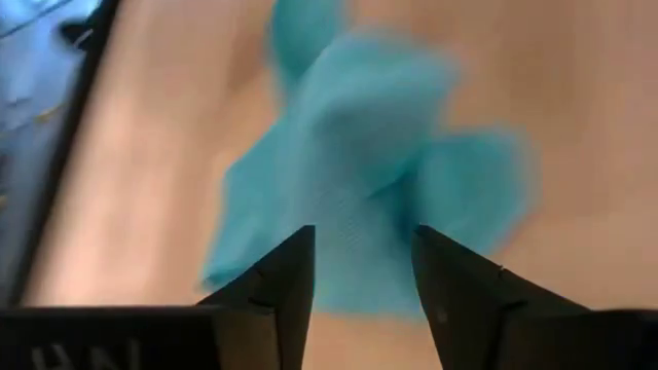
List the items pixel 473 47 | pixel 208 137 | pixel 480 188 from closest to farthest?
pixel 480 188 → pixel 473 47 → pixel 208 137

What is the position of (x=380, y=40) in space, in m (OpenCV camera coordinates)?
(0.037, -0.113, 0.254)

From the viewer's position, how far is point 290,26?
11.56 inches

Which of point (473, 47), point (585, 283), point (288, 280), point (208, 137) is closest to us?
point (288, 280)

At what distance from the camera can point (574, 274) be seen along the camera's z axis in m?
0.164

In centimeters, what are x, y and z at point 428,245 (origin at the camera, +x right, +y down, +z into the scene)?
(2.6, 1.5, 9.0)

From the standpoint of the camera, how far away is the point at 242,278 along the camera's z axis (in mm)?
70

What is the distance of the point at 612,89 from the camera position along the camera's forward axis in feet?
0.594

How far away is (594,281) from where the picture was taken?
160 mm

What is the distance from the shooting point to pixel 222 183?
28.6cm

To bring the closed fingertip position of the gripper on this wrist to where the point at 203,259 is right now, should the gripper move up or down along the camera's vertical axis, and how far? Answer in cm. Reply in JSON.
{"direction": "down", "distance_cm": 3.9}

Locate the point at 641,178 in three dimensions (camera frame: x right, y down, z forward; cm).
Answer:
(15.4, -0.5, 16.4)

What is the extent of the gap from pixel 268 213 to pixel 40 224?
1.070ft

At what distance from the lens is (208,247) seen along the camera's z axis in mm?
271

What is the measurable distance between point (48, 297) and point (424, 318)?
0.386 metres

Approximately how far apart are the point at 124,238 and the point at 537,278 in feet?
1.122

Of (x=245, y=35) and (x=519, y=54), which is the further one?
(x=245, y=35)

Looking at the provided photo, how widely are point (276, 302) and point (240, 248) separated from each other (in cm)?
20.0

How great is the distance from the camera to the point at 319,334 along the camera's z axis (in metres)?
0.210

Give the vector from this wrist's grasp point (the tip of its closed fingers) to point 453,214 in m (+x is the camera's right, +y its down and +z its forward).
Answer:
(0.061, -0.004, 0.086)

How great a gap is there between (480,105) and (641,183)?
0.090 meters

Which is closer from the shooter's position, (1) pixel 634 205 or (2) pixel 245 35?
(1) pixel 634 205

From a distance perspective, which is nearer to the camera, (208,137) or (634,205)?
(634,205)

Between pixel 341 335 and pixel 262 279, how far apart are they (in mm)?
154

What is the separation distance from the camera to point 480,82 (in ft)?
0.702

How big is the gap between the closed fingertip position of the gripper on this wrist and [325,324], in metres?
0.122

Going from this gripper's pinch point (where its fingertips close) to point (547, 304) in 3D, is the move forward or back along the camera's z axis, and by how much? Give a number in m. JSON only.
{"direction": "back", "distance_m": 0.050}
